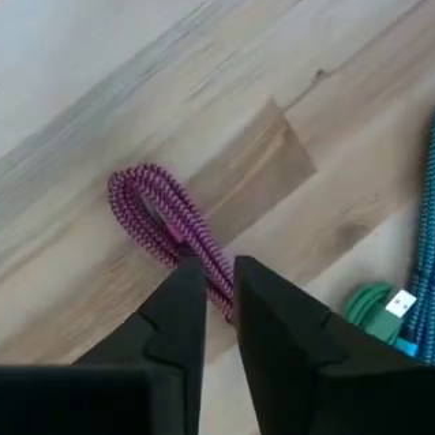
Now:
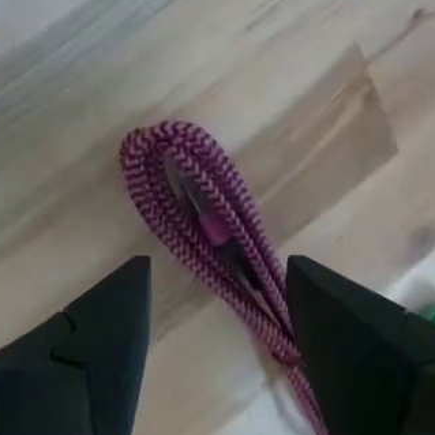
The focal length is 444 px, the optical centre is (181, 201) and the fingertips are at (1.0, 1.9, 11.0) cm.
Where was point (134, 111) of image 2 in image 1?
[119, 158]
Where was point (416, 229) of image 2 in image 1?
[342, 226]
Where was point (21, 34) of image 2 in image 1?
[46, 118]
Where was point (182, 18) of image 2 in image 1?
[146, 96]
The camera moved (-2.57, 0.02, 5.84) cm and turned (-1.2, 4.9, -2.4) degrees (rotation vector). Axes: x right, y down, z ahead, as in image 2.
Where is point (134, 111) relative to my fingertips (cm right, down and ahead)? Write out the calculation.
Match in image 1: (119, 158)
Lens distortion: small
Corrected for the turn = (119, 158) rotated by (1.2, -4.9, 2.4) degrees = (82, 144)
Parallax in x = 82 - 134 = -52 px
Pixels from centre = 82 - 181 = -99 px
Depth = (focal length · move right - pixels from centre · move ahead) / parallax = (444 · (-2.57) - (-99) · 5.84) / (-52) = (-1141.08 - (-578.16)) / (-52) = -562.92 / (-52) = 10.8 cm
Right of the camera = (x - centre x) · depth / focal length = (134 - 181) · 10.8 / 444 = -1.1 cm
Down from the camera = (y - centre y) · depth / focal length = (111 - 201) · 10.8 / 444 = -2.2 cm
From the fingertips = (right, down, depth) - fingertips = (-1.1, -2.2, 10.8) - (1.0, 1.9, 11.0) = (-2.1, -4.1, -0.2) cm
Is that point where the fingertips would close? no
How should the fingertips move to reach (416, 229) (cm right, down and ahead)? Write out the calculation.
Match in image 1: (342, 226)
Lens distortion: small
Corrected for the turn = (342, 226) rotated by (1.2, -4.9, 2.4) degrees = (299, 222)
Parallax in x = 299 - 416 = -117 px
Pixels from centre = 299 - 181 = 118 px
Depth = (focal length · move right - pixels from centre · move ahead) / parallax = (444 · (-2.57) - 118 · 5.84) / (-117) = (-1141.08 - 689.12) / (-117) = -1830.2 / (-117) = 15.6 cm
Right of the camera = (x - centre x) · depth / focal length = (416 - 181) · 15.6 / 444 = 8.3 cm
Down from the camera = (y - centre y) · depth / focal length = (229 - 201) · 15.6 / 444 = 1.0 cm
From the fingertips = (right, down, depth) - fingertips = (8.3, 1.0, 15.6) - (1.0, 1.9, 11.0) = (7.3, -0.9, 4.6) cm
Is that point where the fingertips would close? no
